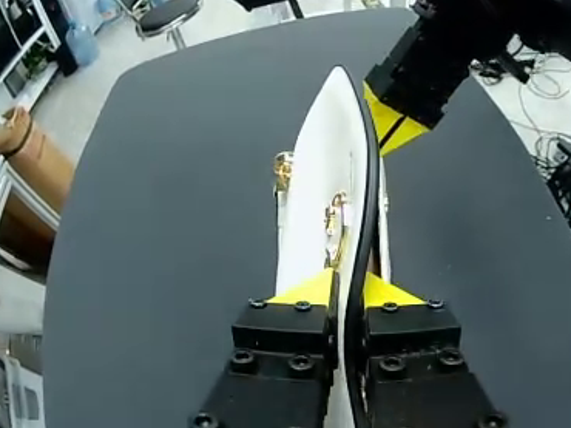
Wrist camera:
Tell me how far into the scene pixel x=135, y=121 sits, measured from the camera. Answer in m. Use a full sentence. The camera is separated from pixel x=135, y=121 by 0.528 metres.
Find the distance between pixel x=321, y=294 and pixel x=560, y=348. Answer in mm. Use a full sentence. distance from pixel x=321, y=294 to pixel x=560, y=348 is roughly 289 millimetres
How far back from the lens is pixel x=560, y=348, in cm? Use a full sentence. Pixel x=560, y=348 sits 21.1 centimetres from the camera.
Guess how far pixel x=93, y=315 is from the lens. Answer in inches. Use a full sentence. The camera sees pixel x=93, y=315 at a depth of 13.7 inches.
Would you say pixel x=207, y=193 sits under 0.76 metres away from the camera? Yes.
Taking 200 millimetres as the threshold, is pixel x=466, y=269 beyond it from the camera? Yes.
